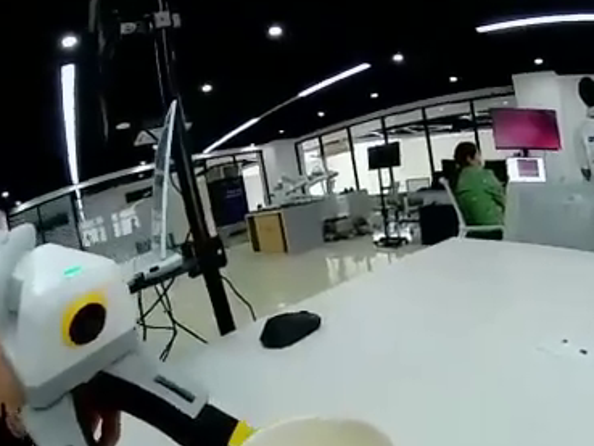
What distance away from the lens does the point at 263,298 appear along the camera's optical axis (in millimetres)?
3096

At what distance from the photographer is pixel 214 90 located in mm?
4578

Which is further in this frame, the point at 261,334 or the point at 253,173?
the point at 253,173

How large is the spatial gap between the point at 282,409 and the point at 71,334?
26.2 cm

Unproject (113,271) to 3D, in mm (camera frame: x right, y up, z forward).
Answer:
(-90, -19, 149)

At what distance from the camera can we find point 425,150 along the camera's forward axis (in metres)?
5.268

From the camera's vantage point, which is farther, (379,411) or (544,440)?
(379,411)

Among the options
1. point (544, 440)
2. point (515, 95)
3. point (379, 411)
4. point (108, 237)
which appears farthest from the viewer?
point (108, 237)

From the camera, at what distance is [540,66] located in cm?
355.2

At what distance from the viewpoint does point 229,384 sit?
0.393 meters

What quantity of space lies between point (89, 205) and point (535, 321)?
245.12 inches

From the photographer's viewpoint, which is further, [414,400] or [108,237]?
[108,237]

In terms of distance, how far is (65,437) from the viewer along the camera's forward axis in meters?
0.115

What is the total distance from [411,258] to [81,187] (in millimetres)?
5945

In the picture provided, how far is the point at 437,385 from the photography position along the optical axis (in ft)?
1.011

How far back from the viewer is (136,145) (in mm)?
5265

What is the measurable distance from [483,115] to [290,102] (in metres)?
3.039

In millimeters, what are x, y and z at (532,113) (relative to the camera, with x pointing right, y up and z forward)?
(1857, 1051, 2222)

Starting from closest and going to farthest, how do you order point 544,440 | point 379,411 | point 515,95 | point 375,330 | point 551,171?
1. point 544,440
2. point 379,411
3. point 375,330
4. point 551,171
5. point 515,95

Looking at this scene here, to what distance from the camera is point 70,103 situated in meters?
2.828

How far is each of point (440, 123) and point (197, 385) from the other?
5.779 metres

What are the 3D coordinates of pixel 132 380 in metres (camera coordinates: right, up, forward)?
(-0.097, -0.084, 0.163)

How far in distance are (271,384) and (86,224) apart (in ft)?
19.455
